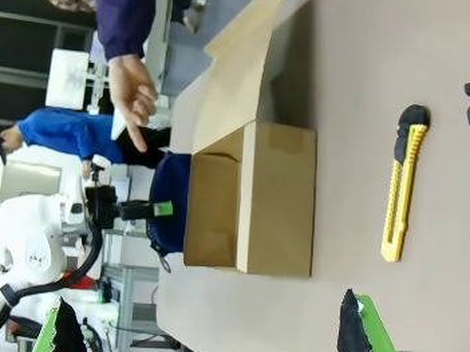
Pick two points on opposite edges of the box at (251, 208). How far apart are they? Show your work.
Real span ≈ 17.5 cm
Endpoints: (246, 272), (260, 122)
Span in the image = √((260 - 246)² + (272 - 122)²) = 151 px
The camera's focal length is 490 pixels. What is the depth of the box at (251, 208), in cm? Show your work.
Depth = focal length · real span / span in the image = 490 · 17.5 / 151 = 56.8 cm
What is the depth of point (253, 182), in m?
0.562
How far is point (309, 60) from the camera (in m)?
0.635
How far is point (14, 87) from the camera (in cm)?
635.2
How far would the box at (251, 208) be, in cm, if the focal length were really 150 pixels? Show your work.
Depth = focal length · real span / span in the image = 150 · 17.5 / 151 = 17.4 cm
